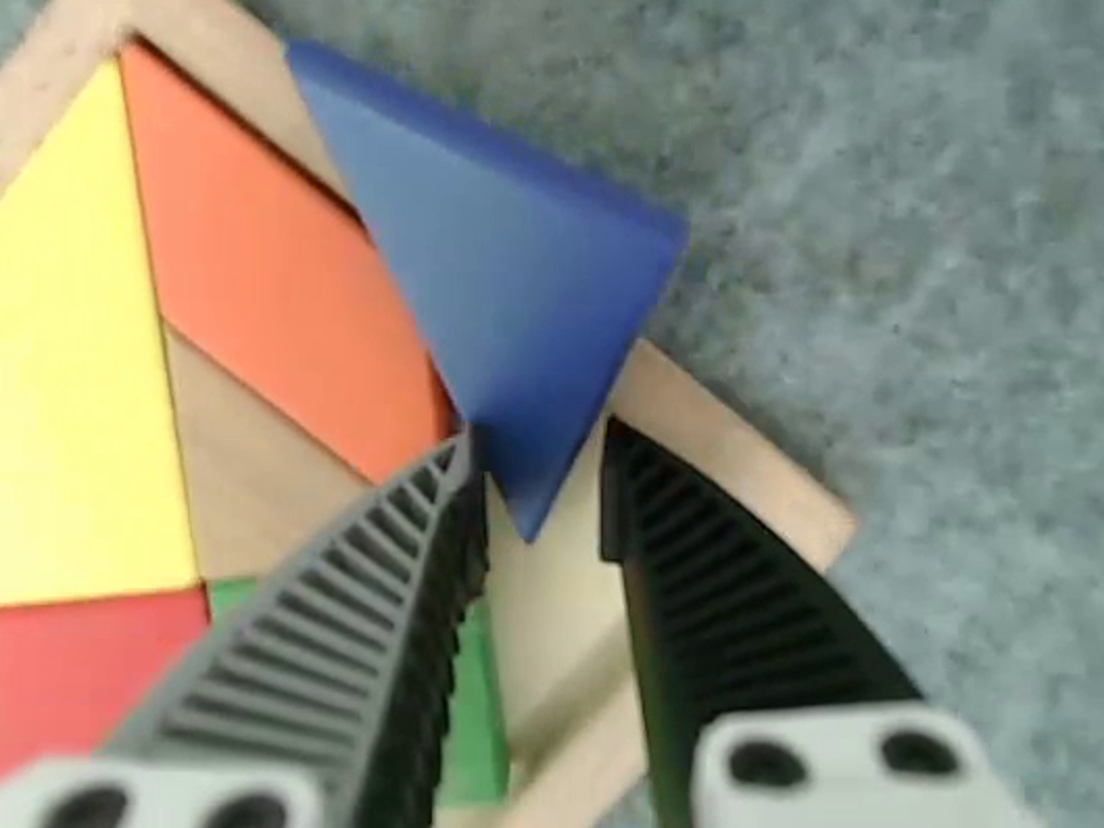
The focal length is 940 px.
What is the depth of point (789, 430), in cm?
12.7
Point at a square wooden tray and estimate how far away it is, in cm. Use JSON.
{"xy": [748, 453], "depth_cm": 12.0}
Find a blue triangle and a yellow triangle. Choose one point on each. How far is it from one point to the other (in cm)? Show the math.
Blue triangle: at (497, 265), depth ≈ 11.0 cm
Yellow triangle: at (38, 380), depth ≈ 12.7 cm
Offset across the image ≈ 6.5 cm
Depth offset = 12.7 - 11.0 = 1.7 cm
Straight-line distance = √(offset across the image² + depth offset²) = √(6.5² + 1.7²) = 6.7 cm
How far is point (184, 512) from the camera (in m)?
0.129
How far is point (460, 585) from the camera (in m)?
0.110
